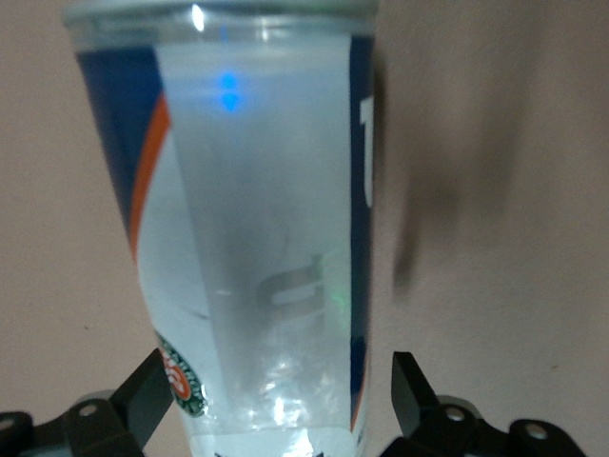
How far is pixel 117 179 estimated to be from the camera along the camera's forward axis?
88mm

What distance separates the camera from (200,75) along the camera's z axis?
71 millimetres

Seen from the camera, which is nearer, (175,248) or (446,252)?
(175,248)

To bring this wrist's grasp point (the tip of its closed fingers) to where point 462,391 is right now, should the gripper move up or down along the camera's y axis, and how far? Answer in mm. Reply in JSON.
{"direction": "down", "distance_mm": 23}

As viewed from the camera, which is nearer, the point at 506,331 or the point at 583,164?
the point at 583,164

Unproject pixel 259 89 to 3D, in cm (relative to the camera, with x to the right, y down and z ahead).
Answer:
(-1.0, -2.9, 7.3)

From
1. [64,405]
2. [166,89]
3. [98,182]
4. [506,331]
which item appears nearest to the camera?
[166,89]

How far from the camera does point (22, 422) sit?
97 millimetres

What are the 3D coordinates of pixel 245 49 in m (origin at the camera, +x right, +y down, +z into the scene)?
(-0.012, -0.035, 0.071)

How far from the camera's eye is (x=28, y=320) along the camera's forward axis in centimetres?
19.1

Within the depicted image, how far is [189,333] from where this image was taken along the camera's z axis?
0.10m

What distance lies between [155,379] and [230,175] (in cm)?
9.1

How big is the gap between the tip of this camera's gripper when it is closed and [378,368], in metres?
0.06

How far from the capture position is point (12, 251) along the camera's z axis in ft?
0.56

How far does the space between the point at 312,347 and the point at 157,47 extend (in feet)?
0.27

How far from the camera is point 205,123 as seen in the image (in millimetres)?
74

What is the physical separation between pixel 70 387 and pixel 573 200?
0.27m

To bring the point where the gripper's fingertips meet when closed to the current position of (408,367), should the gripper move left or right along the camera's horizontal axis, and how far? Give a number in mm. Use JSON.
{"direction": "right", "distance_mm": 48}

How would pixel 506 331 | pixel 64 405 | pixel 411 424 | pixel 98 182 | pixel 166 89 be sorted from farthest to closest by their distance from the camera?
pixel 64 405 > pixel 506 331 > pixel 98 182 > pixel 411 424 > pixel 166 89

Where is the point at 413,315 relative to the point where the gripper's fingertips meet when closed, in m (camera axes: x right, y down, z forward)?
(0.061, -0.023, 0.011)

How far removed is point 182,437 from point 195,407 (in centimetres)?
14.7

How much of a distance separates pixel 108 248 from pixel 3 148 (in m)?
0.06

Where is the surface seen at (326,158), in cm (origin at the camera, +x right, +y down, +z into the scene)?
(0.4, -1.7, 8.4)

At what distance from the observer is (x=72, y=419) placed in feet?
0.33

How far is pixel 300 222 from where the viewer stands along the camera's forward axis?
87mm

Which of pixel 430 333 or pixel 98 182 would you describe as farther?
pixel 430 333

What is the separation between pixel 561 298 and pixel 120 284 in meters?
0.21
